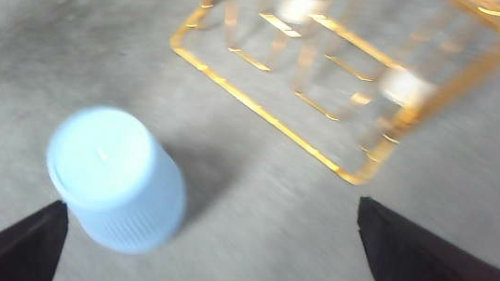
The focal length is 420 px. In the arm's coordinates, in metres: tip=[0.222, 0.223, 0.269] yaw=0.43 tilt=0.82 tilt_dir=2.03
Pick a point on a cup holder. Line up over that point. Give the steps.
Cup holder: at (299, 6)
Where the gripper would land: (219, 280)
Offset right in the image ≈ 0.053 m
Offset up in the image ≈ 0.153 m
Image right, in the arm's axes = (cos(yaw), sin(yaw)) = (cos(0.43), sin(0.43)) = (0.909, 0.417)
Image up, in the arm's axes = (-sin(yaw), cos(yaw)) = (-0.417, 0.909)
Move = offset right × image right + offset up × image up = 0.053 × (0.909, 0.417) + 0.153 × (-0.417, 0.909) = (-0.016, 0.161) m
Goal = tip + move = (0.222, 0.223) + (-0.016, 0.161) = (0.206, 0.384) m
Distance to move = √((-0.016)² + 0.161²) = 0.162 m
Lined up to begin with (within 0.02 m)? 0.162 ≥ 0.02, so no
